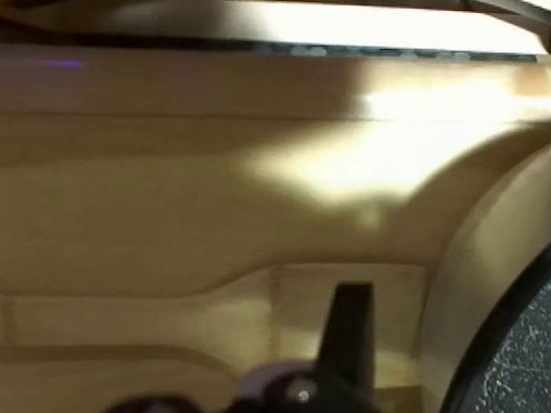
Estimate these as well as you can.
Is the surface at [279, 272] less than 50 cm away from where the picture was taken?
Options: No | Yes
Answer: Yes
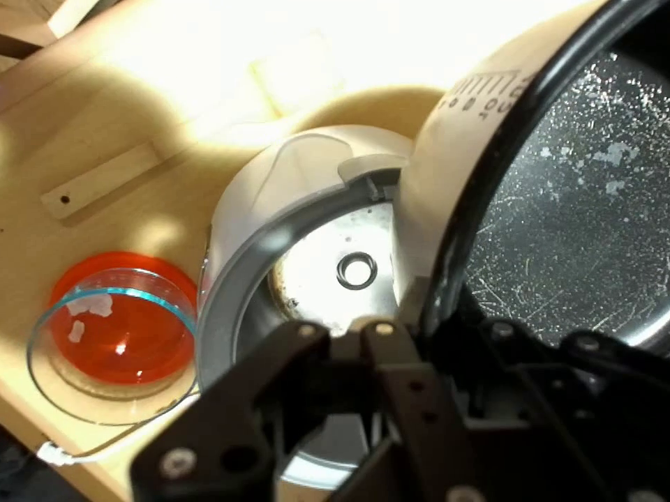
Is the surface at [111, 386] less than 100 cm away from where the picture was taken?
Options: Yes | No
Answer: Yes
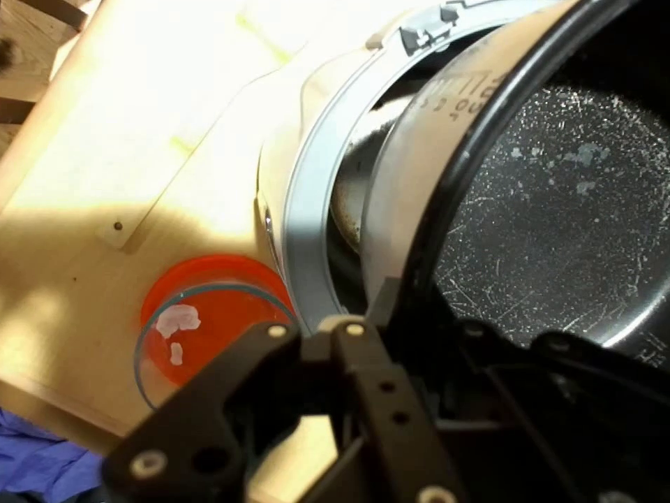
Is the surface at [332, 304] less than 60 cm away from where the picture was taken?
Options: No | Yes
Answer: Yes
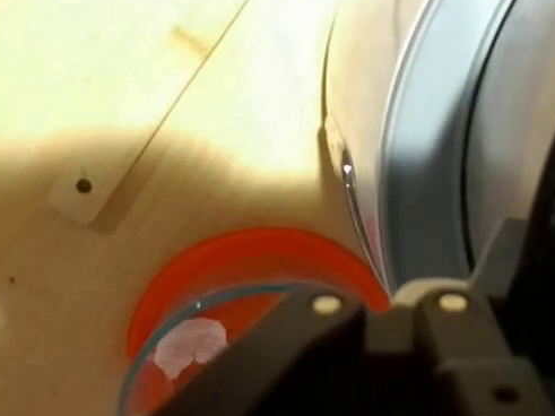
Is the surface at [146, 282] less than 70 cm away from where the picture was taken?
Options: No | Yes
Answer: Yes
